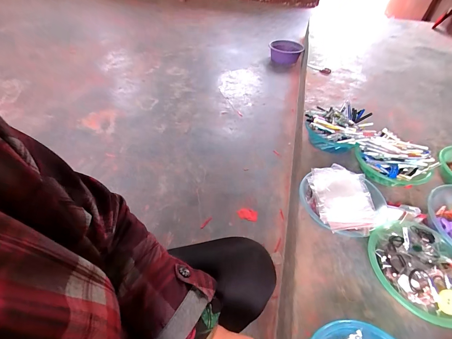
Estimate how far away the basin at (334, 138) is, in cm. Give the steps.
Endpoints: (305, 124), (372, 124)
Actual span: about 25.4 cm
Span in pixels = 372 - 305 = 67 px
Focal length: about 240 px
Depth = focal length * actual span / span in pixels = 240 * 25.4 / 67 = 91.0 cm
